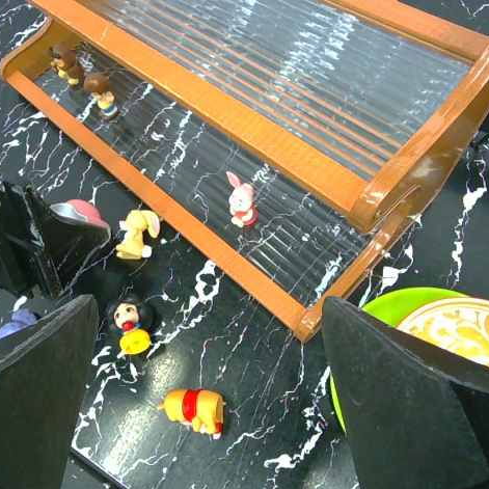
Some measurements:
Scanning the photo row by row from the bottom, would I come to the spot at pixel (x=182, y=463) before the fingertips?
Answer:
yep
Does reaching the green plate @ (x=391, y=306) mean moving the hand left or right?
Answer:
right
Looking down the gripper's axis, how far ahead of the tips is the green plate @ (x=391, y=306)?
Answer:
about 9.4cm
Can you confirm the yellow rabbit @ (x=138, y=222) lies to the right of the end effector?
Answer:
nope
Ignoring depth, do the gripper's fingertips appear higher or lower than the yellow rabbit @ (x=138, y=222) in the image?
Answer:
lower
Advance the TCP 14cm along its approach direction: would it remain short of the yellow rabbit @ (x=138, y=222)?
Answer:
yep
